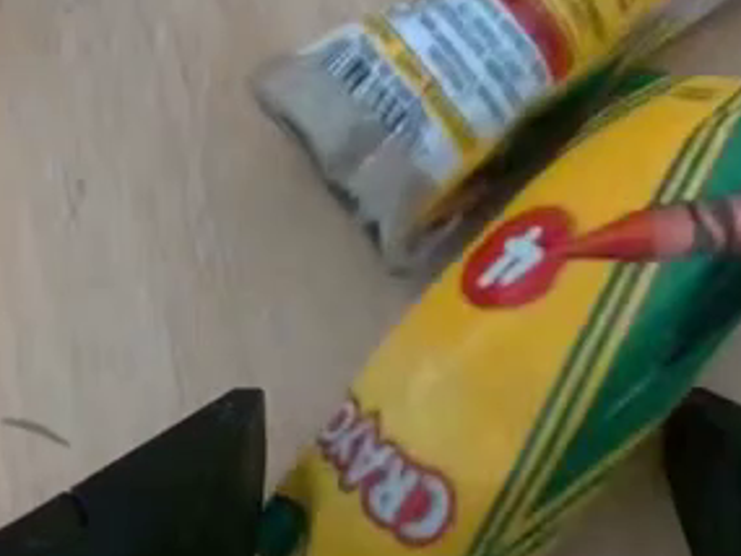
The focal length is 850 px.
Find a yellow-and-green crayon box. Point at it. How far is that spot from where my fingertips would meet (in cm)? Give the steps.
Where the fingertips would meet: at (467, 423), depth ≈ 10.9 cm
Yellow-and-green crayon box: at (544, 354), depth ≈ 8.6 cm
Ahead = object depth - fingertip depth = 8.6 - 10.9 = -2.3 cm
Right of the fingertips ≈ 0.6 cm
Down from the fingertips ≈ -1.1 cm
Total distance = √(ahead² + right² + down²) = √((-2.3)² + 0.6² + (-1.1)²) = 2.6 cm
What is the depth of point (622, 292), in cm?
8.6
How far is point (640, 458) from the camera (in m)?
0.112
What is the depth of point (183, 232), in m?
0.138
